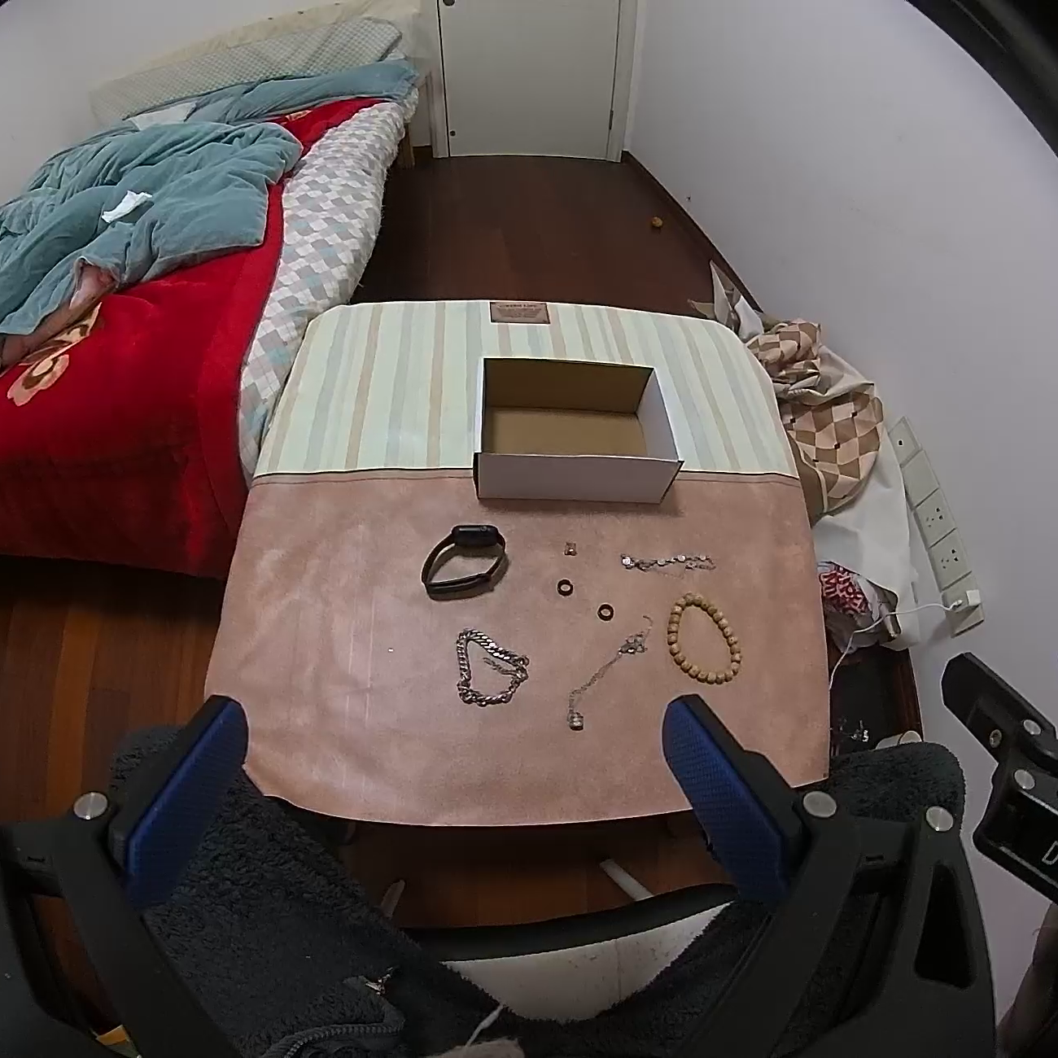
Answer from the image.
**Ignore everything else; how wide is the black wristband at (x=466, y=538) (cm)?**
7.1 cm wide.

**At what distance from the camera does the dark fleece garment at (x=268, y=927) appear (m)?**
The dark fleece garment at (x=268, y=927) sits about 0.248 m away.

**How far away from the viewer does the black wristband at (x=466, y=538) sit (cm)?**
The depth is 43.4 cm.

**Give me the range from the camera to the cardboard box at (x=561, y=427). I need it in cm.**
I'd say 50.4 cm.

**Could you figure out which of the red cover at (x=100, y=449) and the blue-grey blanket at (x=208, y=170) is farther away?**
Looks like the blue-grey blanket.

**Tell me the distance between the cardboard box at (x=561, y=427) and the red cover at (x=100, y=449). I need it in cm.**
I'd say 57.6 cm.

